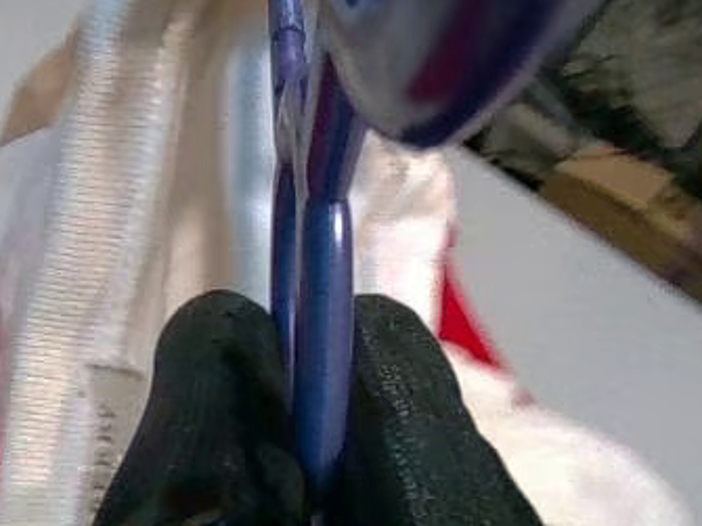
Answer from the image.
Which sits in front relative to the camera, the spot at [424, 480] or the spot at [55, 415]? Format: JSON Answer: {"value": "spot at [424, 480]"}
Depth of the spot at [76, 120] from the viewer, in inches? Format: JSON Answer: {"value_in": 5.3}
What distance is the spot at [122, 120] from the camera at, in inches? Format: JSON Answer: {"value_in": 5.3}
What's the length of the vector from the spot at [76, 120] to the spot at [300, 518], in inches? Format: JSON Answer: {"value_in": 3.6}
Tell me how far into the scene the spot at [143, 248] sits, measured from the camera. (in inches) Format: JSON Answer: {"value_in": 5.3}
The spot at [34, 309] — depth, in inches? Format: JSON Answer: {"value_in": 5.2}
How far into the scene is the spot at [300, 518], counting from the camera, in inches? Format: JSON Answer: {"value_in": 2.5}
